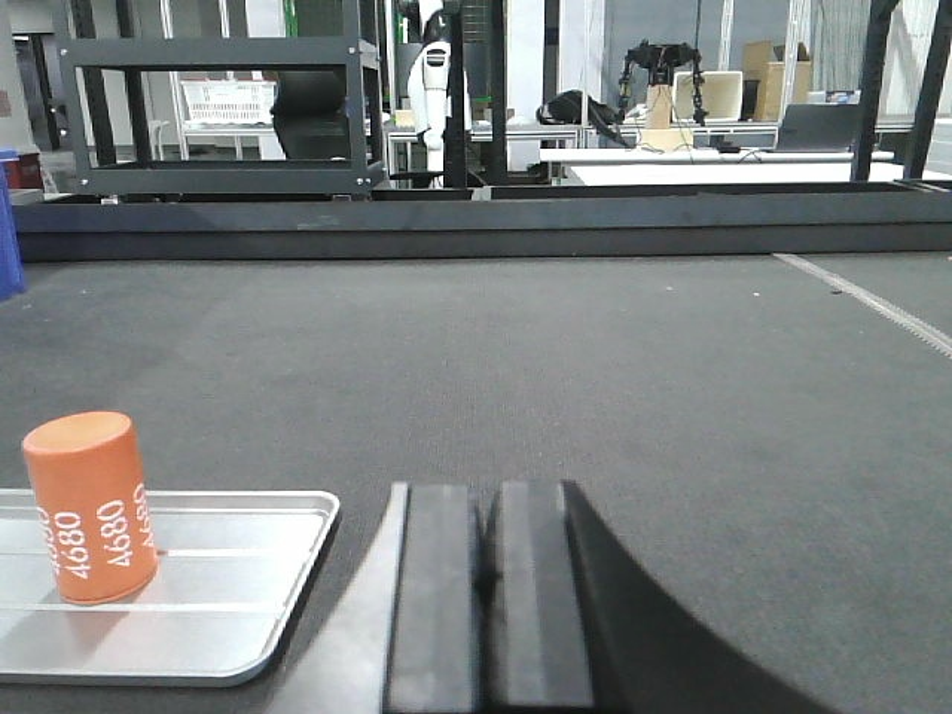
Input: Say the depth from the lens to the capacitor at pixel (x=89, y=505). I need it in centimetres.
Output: 33.7 cm.
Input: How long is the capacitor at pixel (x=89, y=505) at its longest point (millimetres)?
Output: 92 mm.
